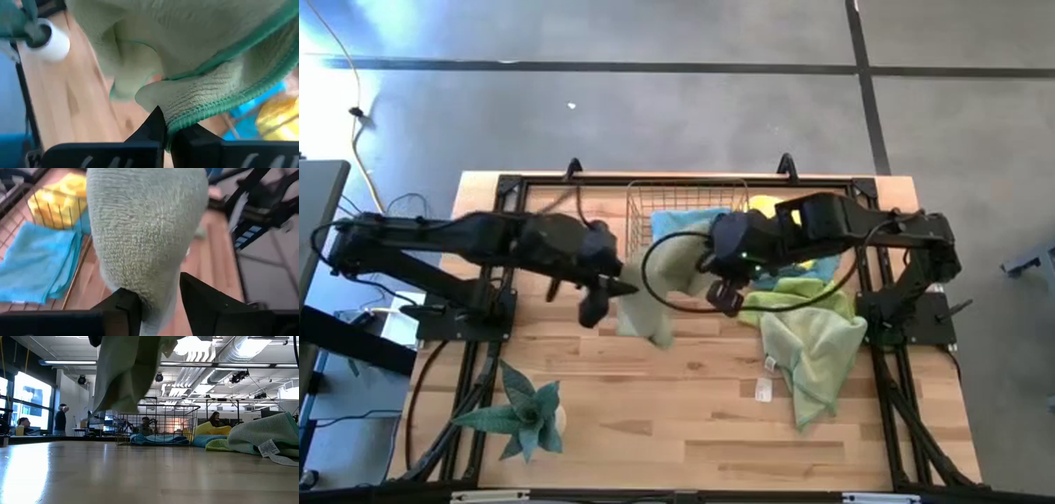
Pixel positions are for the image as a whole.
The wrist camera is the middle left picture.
Query: how far the yellow towel at (59, 200) from gripper fingers
(in mm) Just the number.
Result: 439
